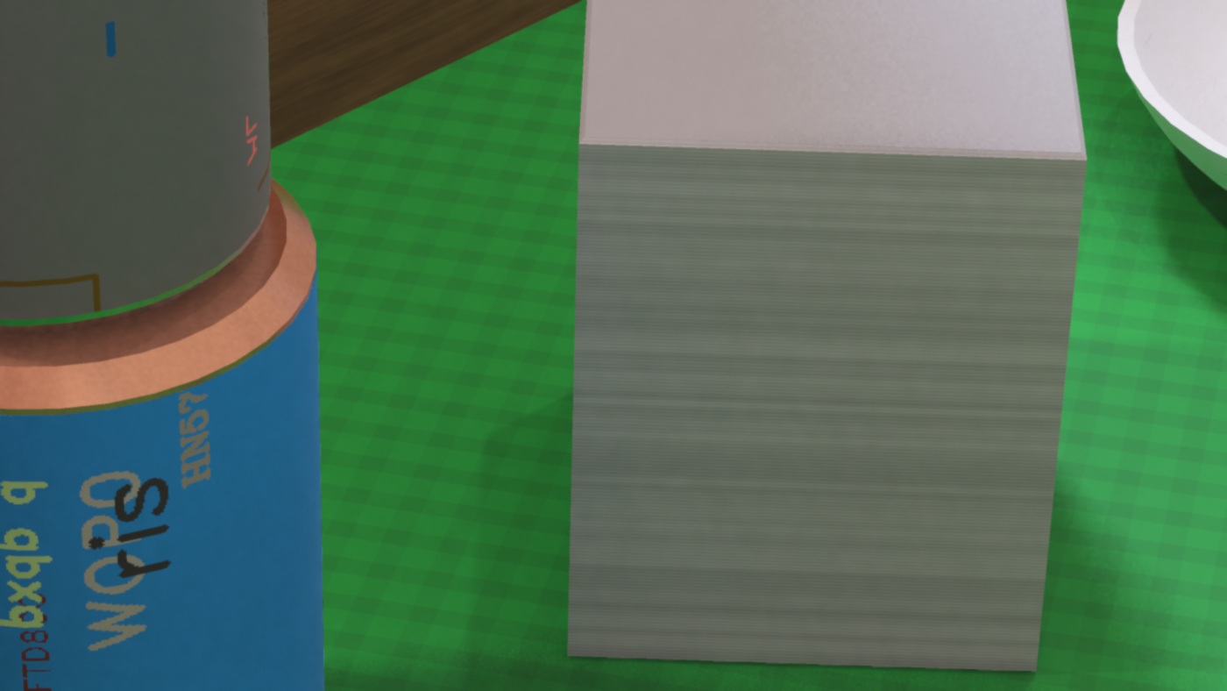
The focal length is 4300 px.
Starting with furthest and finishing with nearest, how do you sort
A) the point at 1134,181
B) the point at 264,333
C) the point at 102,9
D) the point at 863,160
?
1. the point at 1134,181
2. the point at 863,160
3. the point at 264,333
4. the point at 102,9

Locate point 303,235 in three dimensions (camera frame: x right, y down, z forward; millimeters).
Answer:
(-43, -15, 600)

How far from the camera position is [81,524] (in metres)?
0.577

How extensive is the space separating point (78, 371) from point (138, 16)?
0.050 meters

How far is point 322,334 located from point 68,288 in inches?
8.23

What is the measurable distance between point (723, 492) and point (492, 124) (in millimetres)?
177

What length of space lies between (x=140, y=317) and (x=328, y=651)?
13.2 centimetres

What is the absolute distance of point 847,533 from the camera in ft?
2.233

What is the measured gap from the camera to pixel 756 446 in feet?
2.204

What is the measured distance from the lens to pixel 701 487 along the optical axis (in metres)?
0.676

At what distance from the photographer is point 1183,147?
793 millimetres

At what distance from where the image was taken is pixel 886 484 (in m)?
0.675

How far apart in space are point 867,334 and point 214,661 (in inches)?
4.77

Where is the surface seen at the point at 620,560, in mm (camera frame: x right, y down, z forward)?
(1, 34, 685)

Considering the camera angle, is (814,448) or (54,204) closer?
(54,204)

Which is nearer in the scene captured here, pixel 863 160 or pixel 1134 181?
pixel 863 160

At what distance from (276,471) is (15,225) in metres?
0.057

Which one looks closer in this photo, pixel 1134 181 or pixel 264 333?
pixel 264 333

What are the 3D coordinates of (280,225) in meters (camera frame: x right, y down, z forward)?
(-0.046, -0.017, 0.597)

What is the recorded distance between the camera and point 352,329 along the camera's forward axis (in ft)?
2.543

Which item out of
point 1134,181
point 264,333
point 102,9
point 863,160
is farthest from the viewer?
point 1134,181

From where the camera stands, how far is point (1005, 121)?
649 mm

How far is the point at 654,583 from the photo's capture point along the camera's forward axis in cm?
68.7
